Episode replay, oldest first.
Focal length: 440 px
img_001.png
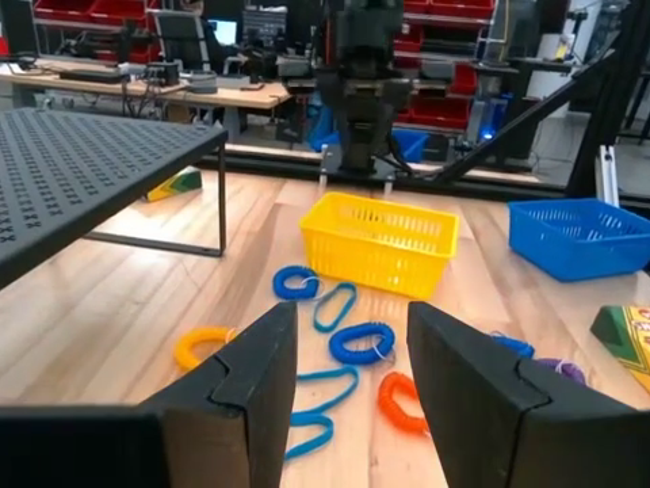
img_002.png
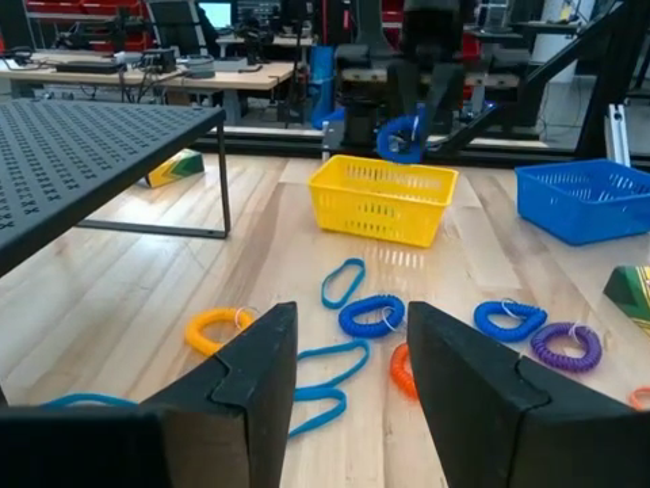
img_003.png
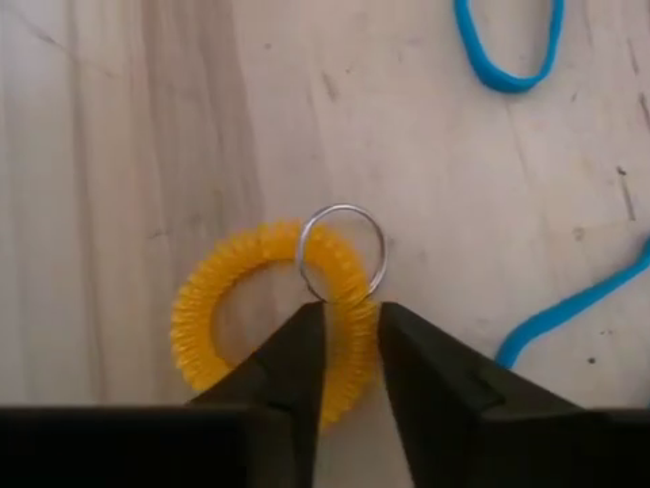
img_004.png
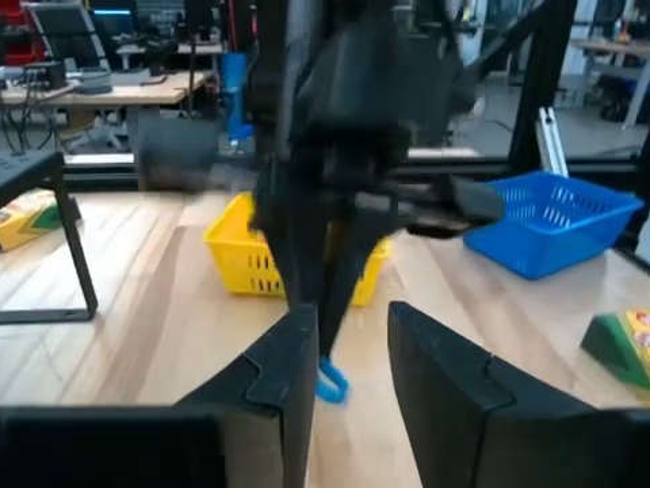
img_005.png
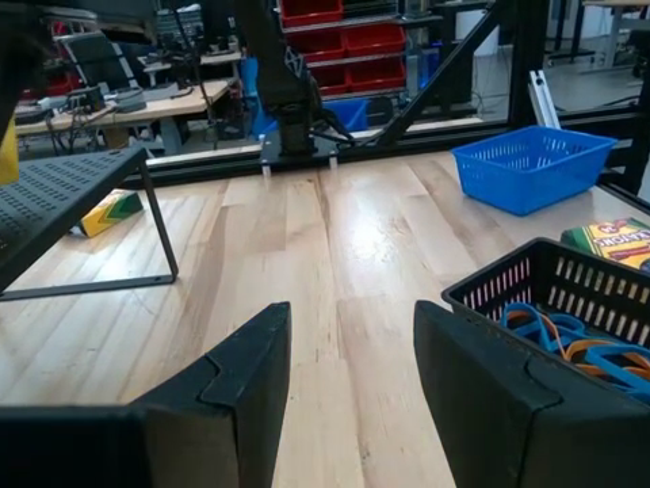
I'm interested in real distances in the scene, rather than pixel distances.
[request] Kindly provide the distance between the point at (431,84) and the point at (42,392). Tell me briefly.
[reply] Somewhere around 63.5 cm.
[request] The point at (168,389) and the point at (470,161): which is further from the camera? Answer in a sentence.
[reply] I think the point at (470,161).
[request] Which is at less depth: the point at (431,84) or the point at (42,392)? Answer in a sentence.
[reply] I'd say the point at (42,392).
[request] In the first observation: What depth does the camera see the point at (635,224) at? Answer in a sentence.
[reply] Its depth is about 54.5 cm.
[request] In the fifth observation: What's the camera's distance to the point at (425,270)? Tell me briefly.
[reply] About 41.2 cm from the camera.
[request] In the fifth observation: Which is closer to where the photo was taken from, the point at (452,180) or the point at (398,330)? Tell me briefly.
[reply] Looks like the point at (398,330).
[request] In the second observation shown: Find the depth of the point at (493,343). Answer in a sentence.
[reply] The camera is 8.0 cm from the point at (493,343).
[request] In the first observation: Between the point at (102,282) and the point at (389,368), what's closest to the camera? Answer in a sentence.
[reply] That would be the point at (389,368).
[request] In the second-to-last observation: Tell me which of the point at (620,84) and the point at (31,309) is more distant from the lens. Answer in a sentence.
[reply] The farther one is the point at (620,84).
